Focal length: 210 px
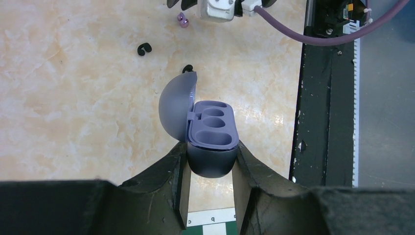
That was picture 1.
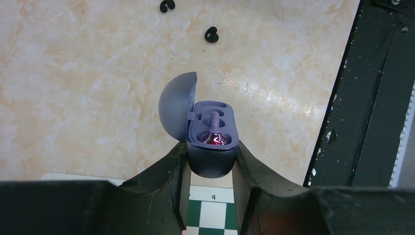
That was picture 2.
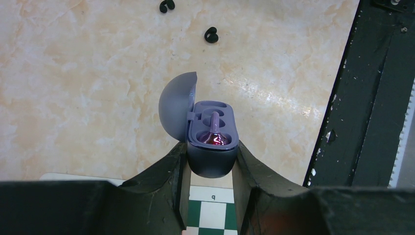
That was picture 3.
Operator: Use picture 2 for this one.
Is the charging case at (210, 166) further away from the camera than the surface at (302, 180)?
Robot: no
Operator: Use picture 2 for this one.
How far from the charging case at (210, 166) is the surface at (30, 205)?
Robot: 81 millimeters
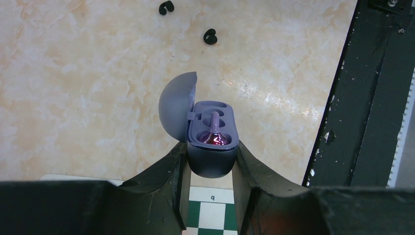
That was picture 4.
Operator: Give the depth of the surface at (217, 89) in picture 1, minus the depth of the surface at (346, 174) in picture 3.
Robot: 75 millimeters
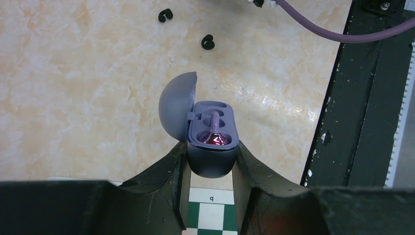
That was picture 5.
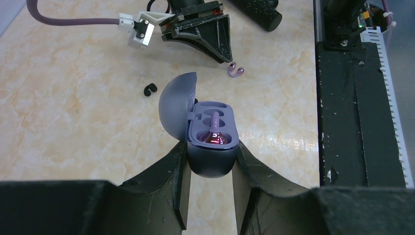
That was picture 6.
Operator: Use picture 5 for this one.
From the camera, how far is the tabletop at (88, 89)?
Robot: 353 millimeters
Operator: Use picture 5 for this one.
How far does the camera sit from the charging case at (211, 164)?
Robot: 107 millimeters
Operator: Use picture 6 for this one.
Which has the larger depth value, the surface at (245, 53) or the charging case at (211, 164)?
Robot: the surface at (245, 53)
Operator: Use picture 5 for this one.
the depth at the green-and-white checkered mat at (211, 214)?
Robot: 316 millimeters
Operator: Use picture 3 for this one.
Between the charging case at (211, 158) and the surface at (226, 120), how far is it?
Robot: 30 millimeters
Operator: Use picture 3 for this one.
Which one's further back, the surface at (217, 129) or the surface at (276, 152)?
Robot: the surface at (276, 152)
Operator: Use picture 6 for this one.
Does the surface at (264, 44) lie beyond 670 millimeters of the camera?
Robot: no
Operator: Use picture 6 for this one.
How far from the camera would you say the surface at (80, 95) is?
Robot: 411 millimeters
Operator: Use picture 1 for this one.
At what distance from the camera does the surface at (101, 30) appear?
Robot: 393 millimeters
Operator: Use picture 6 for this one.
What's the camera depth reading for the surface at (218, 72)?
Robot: 419 millimeters
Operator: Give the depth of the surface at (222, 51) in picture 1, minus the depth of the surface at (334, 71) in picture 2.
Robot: 69 millimeters
